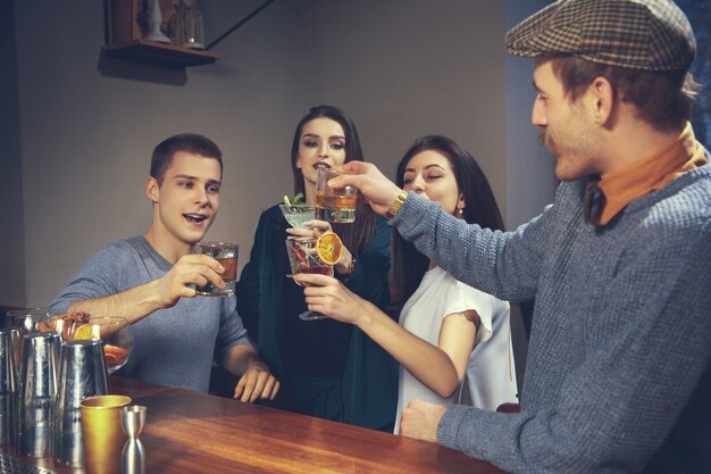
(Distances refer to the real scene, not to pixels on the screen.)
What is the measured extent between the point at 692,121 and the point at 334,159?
175cm

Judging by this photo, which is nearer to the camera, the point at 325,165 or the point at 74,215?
the point at 325,165

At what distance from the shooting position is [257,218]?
4125mm

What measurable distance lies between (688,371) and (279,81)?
357 centimetres

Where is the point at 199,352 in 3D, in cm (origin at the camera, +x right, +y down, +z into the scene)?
(-49, 36, 218)

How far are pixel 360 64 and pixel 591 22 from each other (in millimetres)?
3132

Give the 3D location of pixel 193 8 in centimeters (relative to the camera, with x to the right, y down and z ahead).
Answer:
(-81, -114, 347)

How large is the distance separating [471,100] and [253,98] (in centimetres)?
130

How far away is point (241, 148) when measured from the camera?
4.02 meters

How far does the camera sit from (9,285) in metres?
3.05

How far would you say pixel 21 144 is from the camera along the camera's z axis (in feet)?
9.98

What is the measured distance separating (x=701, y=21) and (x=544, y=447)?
2.80 meters

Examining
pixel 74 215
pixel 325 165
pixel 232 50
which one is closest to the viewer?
pixel 325 165

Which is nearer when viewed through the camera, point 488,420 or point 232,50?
point 488,420

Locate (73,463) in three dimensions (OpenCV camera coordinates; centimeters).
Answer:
(-48, 39, 119)

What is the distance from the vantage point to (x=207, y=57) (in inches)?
138

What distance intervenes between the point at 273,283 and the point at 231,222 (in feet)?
5.08

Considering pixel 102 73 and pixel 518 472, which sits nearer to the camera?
pixel 518 472

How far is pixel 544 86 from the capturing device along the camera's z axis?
126 centimetres

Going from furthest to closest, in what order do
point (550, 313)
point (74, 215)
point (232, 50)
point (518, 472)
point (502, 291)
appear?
point (232, 50)
point (74, 215)
point (502, 291)
point (550, 313)
point (518, 472)

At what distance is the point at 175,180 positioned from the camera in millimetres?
2297

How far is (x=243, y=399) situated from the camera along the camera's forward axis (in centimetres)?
185

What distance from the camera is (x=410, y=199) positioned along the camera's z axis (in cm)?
173
